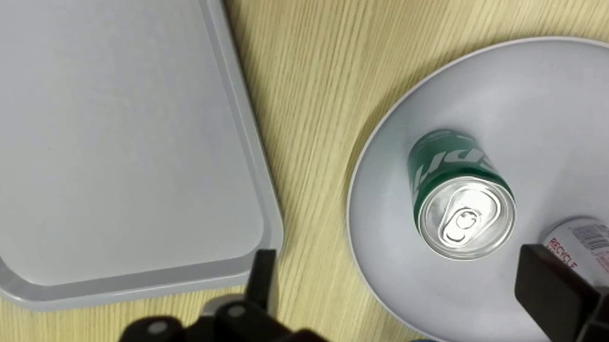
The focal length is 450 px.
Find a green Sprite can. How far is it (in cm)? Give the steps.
Pixel: (463, 197)
Edge pixels: (415, 222), (495, 169)
Size in the image = sqrt((495 - 415)^2 + (222 - 169)^2) = 96 px
Physical size: about 5.4 cm
Depth = focal length * physical size / size in the image = 450 * 5.4 / 96 = 25.3 cm
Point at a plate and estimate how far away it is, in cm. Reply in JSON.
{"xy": [580, 117], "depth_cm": 32.3}
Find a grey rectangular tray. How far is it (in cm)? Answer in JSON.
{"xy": [97, 181], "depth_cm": 38.7}
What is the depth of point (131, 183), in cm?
38.4
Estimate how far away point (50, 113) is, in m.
0.36
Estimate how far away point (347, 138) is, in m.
0.35
